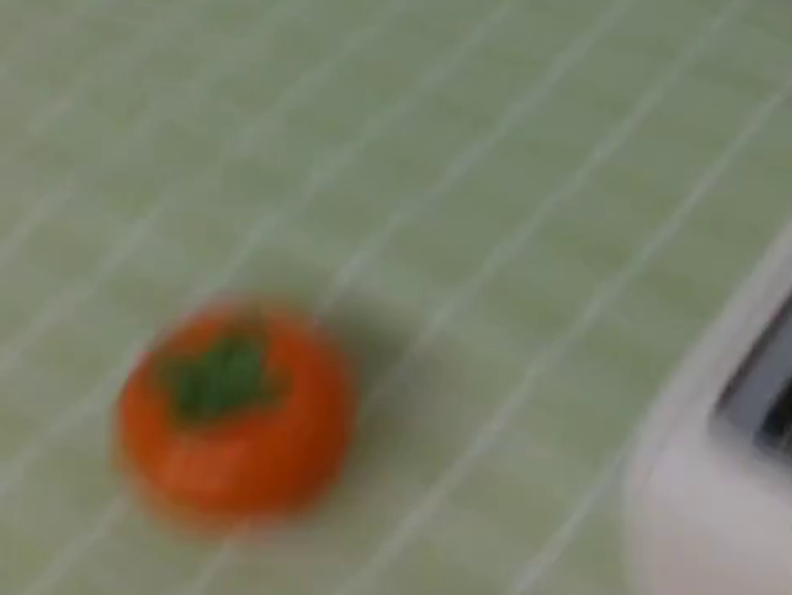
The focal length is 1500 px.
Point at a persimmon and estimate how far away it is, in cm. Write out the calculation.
Pixel: (237, 410)
Opposite edges: (118, 416), (353, 416)
Span in pixels = 353 - 118 = 235 px
Physical span: about 8.3 cm
Depth = focal length * physical span / span in pixels = 1500 * 8.3 / 235 = 53.0 cm
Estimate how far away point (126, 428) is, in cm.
53.0
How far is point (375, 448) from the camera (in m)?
0.565
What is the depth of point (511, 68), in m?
0.686
